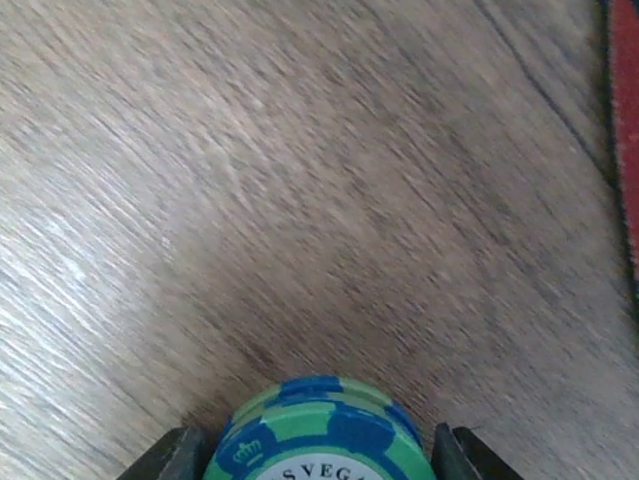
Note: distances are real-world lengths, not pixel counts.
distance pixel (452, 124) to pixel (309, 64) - 2.5 cm
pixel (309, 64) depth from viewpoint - 8.6 cm
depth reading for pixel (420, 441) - 9.6 cm
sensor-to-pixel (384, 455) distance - 8.1 cm
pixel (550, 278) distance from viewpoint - 9.6 cm
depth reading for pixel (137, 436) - 9.3 cm
